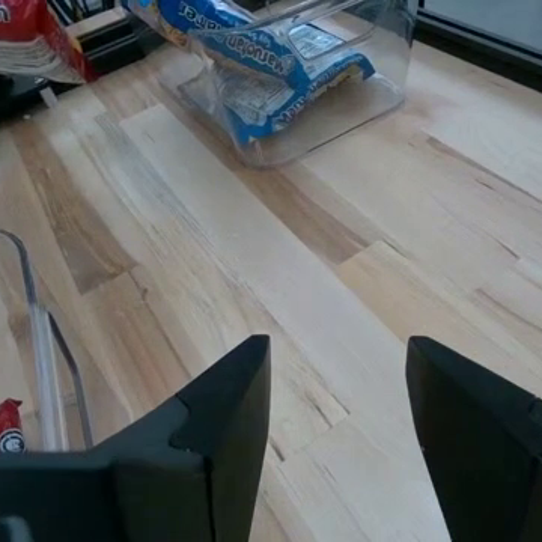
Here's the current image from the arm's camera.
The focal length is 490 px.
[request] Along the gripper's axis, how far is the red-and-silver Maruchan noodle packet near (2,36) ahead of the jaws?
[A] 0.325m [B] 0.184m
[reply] [B]
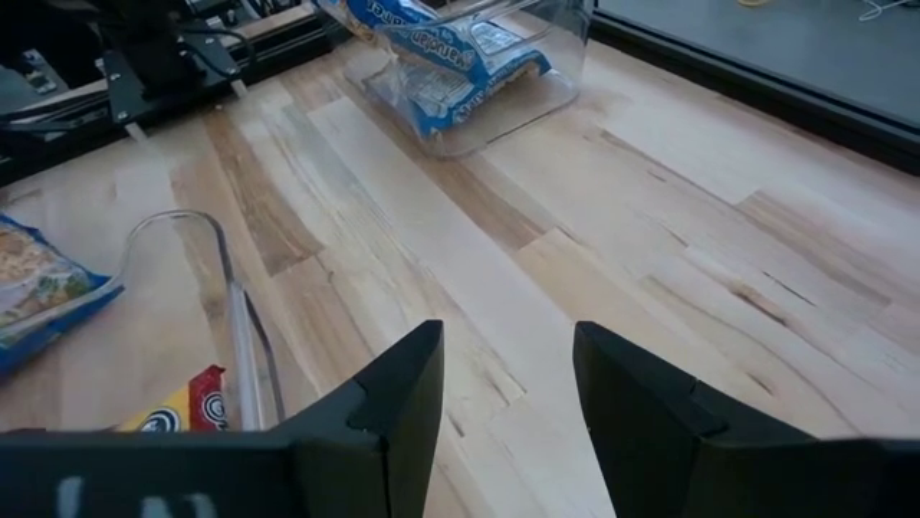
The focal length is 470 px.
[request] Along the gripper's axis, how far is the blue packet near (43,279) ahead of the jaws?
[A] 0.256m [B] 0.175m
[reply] [B]
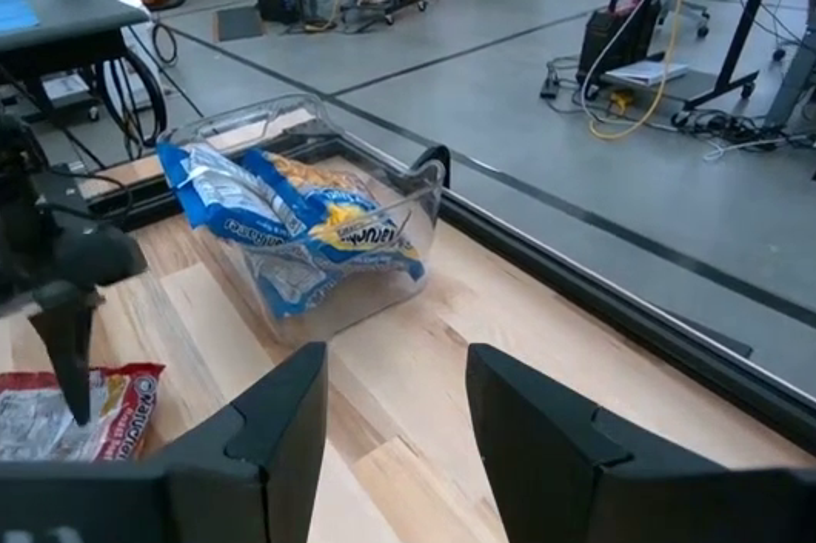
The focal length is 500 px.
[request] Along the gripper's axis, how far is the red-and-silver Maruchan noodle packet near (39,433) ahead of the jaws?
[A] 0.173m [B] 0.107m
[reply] [A]
